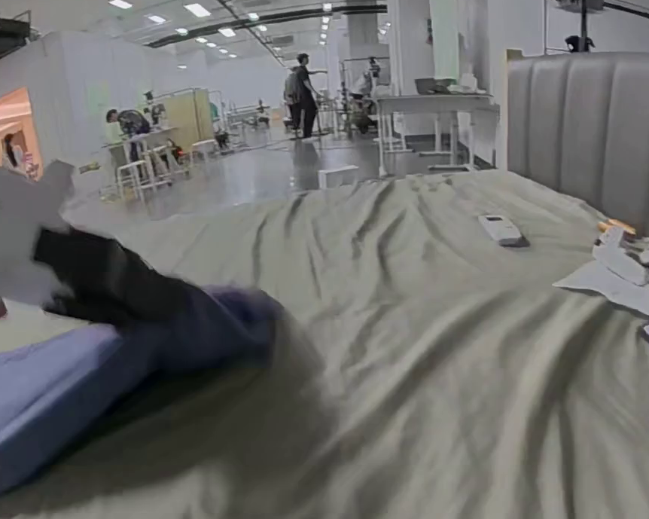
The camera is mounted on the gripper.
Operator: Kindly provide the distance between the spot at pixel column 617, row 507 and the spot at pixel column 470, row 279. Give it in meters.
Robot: Looks like 0.377m.
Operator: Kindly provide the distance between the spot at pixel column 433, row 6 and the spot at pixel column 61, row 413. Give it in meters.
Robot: Looks like 5.025m.
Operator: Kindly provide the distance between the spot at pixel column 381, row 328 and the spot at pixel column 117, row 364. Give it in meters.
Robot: Looks like 0.278m.
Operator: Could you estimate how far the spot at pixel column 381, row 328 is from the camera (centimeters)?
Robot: It's roughly 46.9cm from the lens.
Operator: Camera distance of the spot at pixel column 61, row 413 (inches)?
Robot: Its depth is about 12.8in.
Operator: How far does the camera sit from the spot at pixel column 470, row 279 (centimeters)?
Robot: Approximately 55.7cm.
